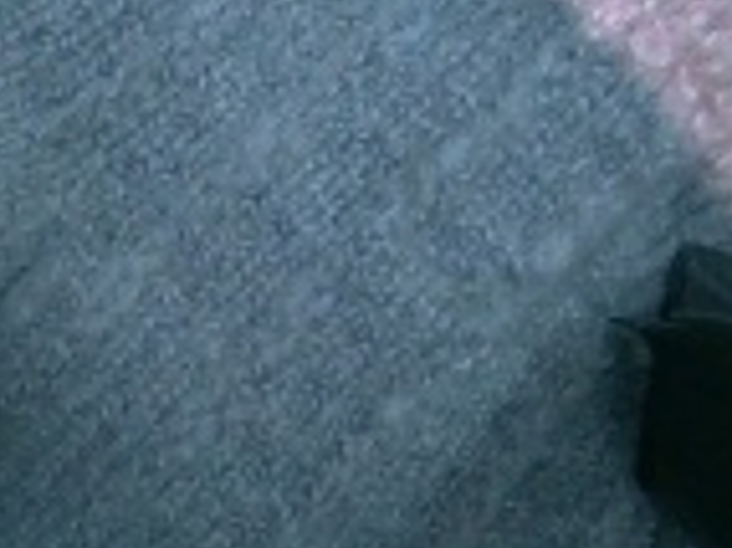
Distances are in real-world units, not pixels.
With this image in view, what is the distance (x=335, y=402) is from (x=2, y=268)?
0.101 feet

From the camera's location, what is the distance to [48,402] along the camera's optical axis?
0.302ft

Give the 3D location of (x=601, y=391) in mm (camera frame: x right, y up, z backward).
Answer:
(20, -10, -100)

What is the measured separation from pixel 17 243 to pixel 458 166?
0.038 meters

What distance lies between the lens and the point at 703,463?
91 millimetres

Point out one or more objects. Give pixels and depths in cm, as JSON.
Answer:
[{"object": "grey knit", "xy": [268, 120], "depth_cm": 9.6}]

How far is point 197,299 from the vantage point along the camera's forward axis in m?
0.094

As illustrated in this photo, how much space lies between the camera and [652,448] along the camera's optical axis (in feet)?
0.324

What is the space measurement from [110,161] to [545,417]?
0.044 metres

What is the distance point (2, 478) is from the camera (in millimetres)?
91

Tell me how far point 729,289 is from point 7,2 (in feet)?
0.212

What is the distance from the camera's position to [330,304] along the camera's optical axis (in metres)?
0.096

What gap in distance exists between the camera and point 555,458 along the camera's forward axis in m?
0.099

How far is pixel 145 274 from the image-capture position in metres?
0.094

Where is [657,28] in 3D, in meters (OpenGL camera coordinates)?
(0.025, 0.021, -0.101)
